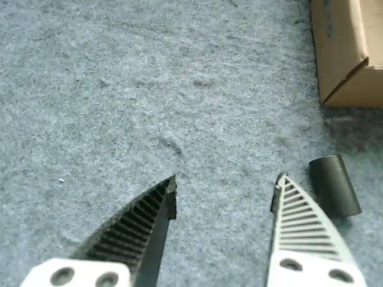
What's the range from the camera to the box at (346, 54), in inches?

5.5 in

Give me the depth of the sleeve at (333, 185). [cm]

15.0 cm

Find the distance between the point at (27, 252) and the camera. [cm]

16.4 cm

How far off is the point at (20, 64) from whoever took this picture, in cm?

20.5 cm

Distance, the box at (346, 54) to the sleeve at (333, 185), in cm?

7.0 cm

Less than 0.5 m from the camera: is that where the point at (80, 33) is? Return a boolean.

True

